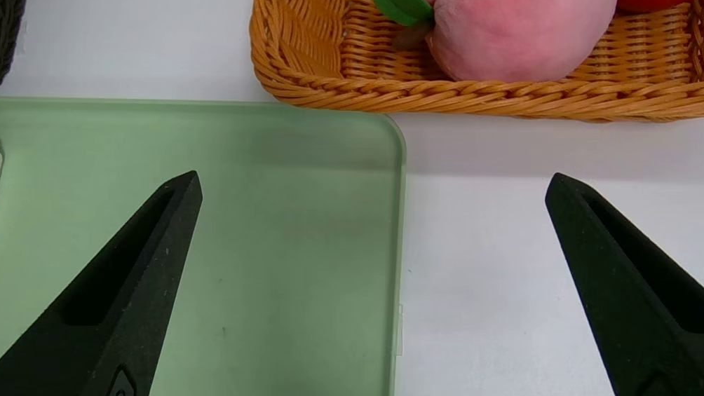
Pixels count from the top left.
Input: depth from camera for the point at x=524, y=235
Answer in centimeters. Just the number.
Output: 30.3
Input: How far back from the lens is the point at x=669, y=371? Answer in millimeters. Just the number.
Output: 79
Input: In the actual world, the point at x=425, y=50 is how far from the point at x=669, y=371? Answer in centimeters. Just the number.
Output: 27.4
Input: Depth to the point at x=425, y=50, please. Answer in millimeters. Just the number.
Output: 320
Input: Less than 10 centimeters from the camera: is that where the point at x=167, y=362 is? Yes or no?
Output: no
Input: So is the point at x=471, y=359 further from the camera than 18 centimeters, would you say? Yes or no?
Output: yes
